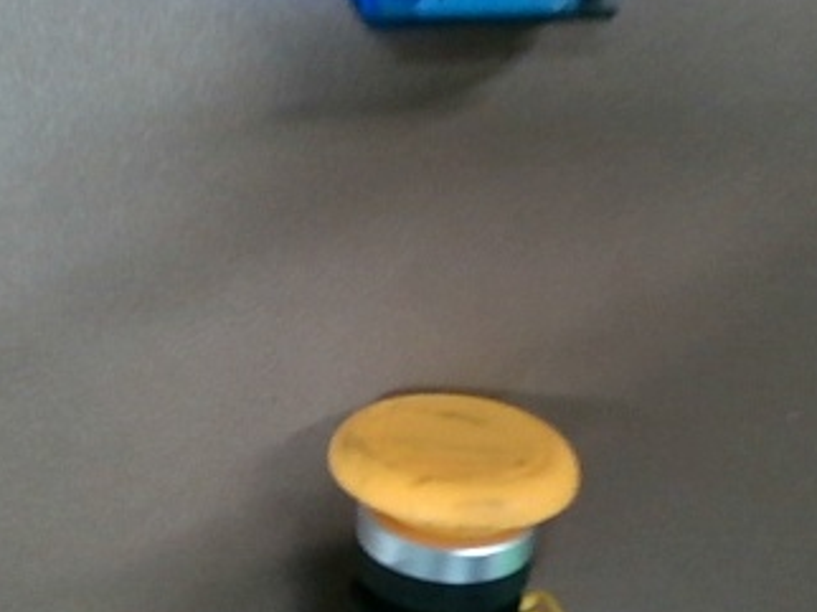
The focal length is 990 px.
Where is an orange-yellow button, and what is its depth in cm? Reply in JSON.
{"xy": [452, 471], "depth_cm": 14.2}
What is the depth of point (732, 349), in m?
0.168
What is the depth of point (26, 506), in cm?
16.6
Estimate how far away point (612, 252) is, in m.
0.161
